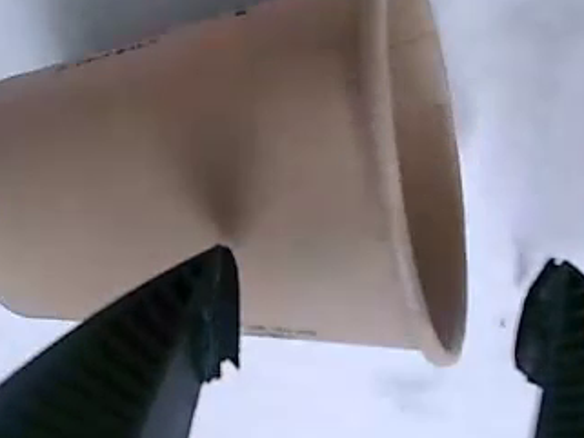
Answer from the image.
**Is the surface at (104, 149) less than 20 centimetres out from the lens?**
Yes

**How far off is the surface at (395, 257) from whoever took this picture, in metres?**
~0.127 metres

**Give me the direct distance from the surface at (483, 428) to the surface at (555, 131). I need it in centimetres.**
~9.1 centimetres

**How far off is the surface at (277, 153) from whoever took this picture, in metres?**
~0.131 metres

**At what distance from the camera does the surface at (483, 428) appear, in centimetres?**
~23.5 centimetres

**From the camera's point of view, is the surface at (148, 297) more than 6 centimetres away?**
Yes

